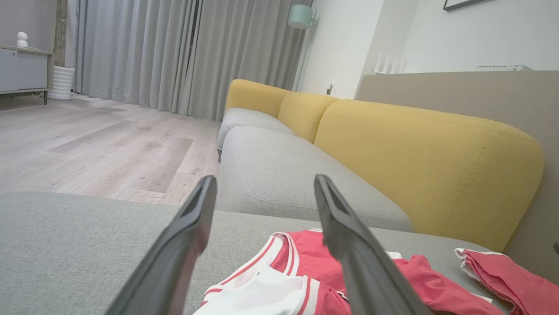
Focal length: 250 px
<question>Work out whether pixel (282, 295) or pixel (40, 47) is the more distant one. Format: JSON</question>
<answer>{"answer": "pixel (40, 47)"}</answer>
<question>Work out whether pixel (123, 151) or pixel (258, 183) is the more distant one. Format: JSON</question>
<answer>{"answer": "pixel (123, 151)"}</answer>
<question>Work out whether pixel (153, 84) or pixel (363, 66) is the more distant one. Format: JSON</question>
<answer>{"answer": "pixel (153, 84)"}</answer>
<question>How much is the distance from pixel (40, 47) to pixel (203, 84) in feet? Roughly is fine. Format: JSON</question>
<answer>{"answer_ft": 6}</answer>
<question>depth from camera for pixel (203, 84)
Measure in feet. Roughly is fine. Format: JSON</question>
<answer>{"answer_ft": 11}</answer>
